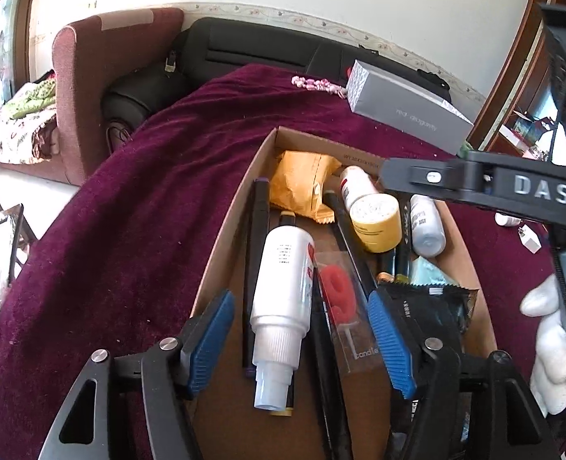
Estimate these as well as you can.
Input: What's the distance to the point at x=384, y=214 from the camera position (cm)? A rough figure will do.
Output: 18 centimetres
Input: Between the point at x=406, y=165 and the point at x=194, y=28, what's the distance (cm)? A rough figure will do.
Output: 161 centimetres
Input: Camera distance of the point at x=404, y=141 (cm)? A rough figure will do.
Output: 42 centimetres
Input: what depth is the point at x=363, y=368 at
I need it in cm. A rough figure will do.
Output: 13 centimetres
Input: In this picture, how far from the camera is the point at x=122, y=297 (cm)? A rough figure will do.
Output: 13 centimetres
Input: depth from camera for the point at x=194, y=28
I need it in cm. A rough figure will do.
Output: 106 centimetres
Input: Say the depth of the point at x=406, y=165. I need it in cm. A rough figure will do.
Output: 11 centimetres
